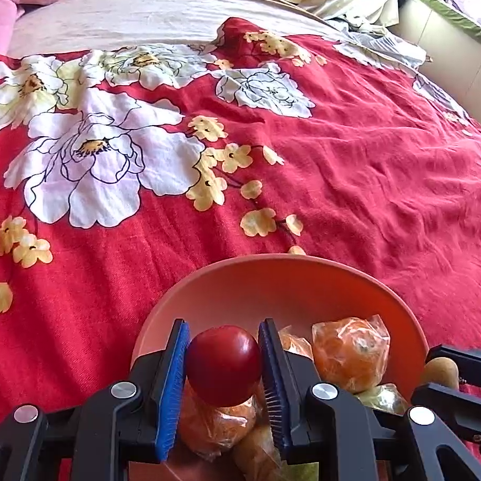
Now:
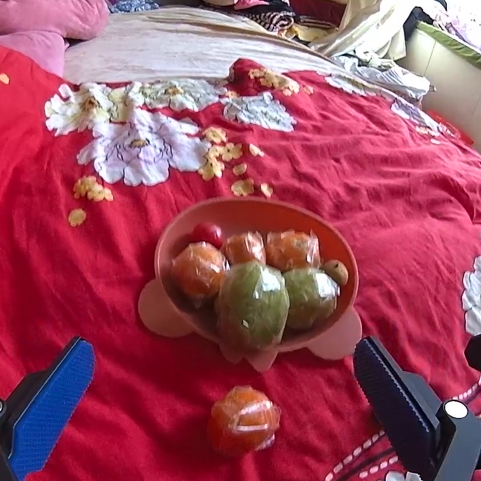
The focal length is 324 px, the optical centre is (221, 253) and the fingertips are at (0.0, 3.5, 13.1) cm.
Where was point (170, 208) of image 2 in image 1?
[145, 270]
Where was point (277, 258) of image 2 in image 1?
[332, 375]
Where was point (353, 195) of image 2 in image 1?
[409, 227]
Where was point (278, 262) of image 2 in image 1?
[334, 380]
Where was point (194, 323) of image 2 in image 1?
out of view
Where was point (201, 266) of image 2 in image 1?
[217, 423]
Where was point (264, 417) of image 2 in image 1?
out of view
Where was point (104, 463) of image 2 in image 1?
out of view
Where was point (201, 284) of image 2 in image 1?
[218, 446]
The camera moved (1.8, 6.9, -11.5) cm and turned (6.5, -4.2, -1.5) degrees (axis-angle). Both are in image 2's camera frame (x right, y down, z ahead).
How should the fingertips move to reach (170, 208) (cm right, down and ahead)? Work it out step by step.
In image 1: (145, 270)
Lens distortion: small
With the camera's turn undone = (145, 270) rotated by (-6.5, 4.2, 1.5) degrees = (168, 305)
Parallax in y = 305 - 208 = 97 px
Pixels from centre = 305 - 253 = 52 px
Depth = (focal length * move down - pixels from centre * move ahead) / parallax = (324 * 6.9 - 52 * (-11.5)) / 97 = (2235.6 - (-598)) / 97 = 2833.6 / 97 = 29.2 cm
Right of the camera = (x - centre x) * depth / focal length = (170 - 221) * 29.2 / 324 = -4.6 cm
Down from the camera = (y - centre y) * depth / focal length = (208 - 253) * 29.2 / 324 = -4.1 cm
From the fingertips = (right, down, depth) - fingertips = (-4.6, -4.1, 29.2) - (0.0, 3.5, 13.1) = (-4.6, -7.6, 16.1) cm
Is that point where the fingertips would close? no
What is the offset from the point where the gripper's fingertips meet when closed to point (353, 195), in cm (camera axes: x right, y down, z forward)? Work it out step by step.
In image 1: (409, 227)
Lens distortion: too large to triangulate
Estimated depth: about 31.9 cm
Right of the camera: about 13.9 cm
Down from the camera: about -6.1 cm
From the fingertips = (right, down, depth) - fingertips = (13.9, -6.1, 31.9) - (0.0, 3.5, 13.1) = (13.9, -9.6, 18.8) cm
Is that point where the fingertips would close? no
